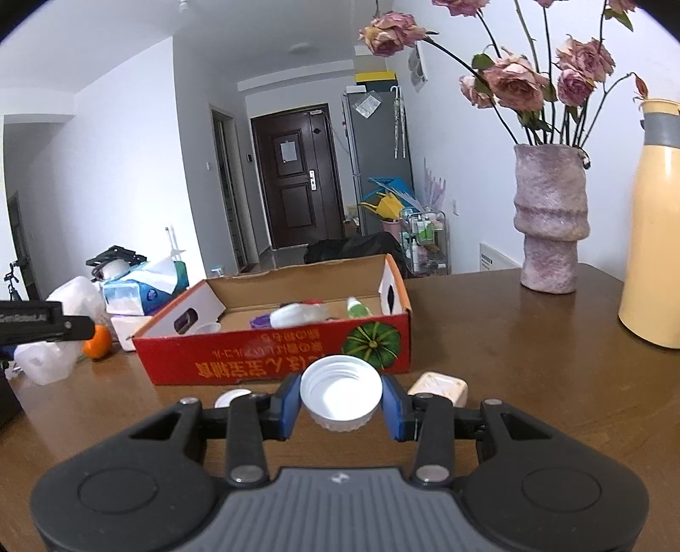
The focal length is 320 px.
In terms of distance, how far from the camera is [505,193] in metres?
1.058

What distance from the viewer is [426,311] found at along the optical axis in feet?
1.485

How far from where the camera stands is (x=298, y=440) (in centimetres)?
25.3

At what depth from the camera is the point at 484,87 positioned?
323mm

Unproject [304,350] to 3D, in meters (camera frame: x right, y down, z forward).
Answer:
(-0.037, 0.044, 0.313)

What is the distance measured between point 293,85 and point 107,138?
282.2 centimetres

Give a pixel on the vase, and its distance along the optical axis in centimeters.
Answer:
(551, 221), 38.8 centimeters

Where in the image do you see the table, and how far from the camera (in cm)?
(531, 361), 29.7 cm

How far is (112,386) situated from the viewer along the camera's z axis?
0.356m

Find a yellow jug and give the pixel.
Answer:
(653, 229)

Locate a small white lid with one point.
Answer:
(232, 397)

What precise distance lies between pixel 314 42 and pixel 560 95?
12.400ft

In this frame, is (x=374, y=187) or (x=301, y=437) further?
(x=374, y=187)

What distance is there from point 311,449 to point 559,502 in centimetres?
22.8

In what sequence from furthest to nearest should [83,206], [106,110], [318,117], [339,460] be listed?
[318,117] → [83,206] → [106,110] → [339,460]

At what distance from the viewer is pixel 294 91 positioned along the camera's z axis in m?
3.851

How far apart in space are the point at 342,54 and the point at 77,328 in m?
4.493

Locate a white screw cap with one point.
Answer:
(342, 393)

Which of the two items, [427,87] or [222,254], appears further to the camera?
[222,254]

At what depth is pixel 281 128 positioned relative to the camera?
13.484 ft

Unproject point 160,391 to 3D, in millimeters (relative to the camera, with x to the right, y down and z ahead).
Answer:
(-226, 106, 339)

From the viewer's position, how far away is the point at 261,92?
12.583 feet
